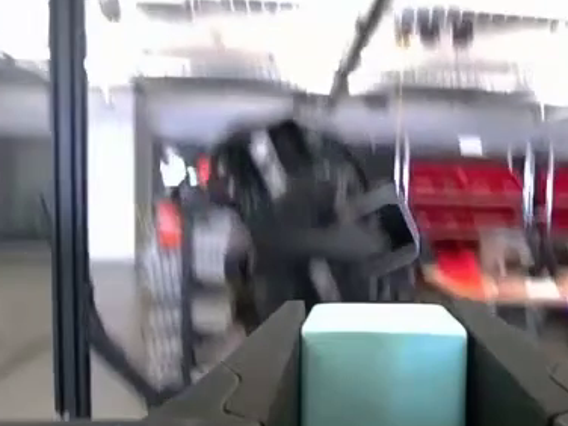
distance the mint block at 384,398 to the surface at 502,201 - 4.48 metres.
distance the surface at 543,0 to the surface at 467,151 - 1.27 metres.
distance the surface at 310,336 to the surface at 127,38 - 4.42 metres.
distance the surface at 434,393 to the surface at 141,154 - 4.43 metres.
the mint block at 384,398 compared to the surface at 127,38, nearer - The mint block at 384,398.
